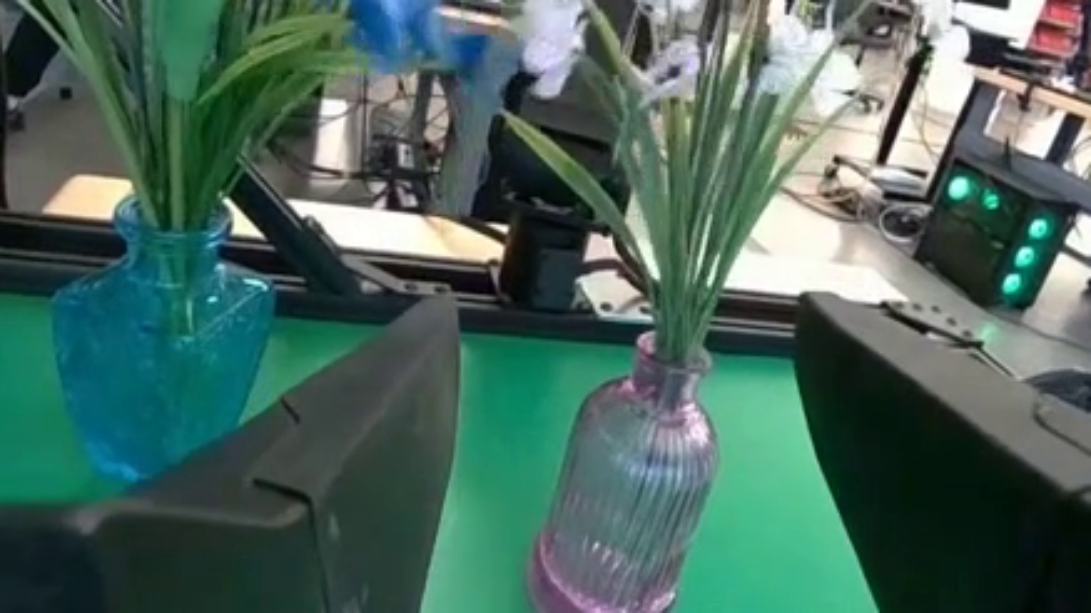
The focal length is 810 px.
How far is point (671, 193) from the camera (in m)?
0.254
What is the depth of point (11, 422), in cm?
37.4
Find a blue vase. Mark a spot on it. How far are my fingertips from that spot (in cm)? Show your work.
Where the fingertips would meet: at (617, 338), depth ≈ 10.9 cm
Blue vase: at (160, 355), depth ≈ 32.3 cm
Forward = object depth - fingertip depth = 32.3 - 10.9 = 21.4 cm
Right of the fingertips ≈ -16.3 cm
Down from the fingertips ≈ 4.4 cm
Total distance = sqrt(forward^2 + right^2 + down^2) = sqrt(21.4^2 + (-16.3)^2 + 4.4^2) = 27.3 cm
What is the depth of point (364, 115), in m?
3.217
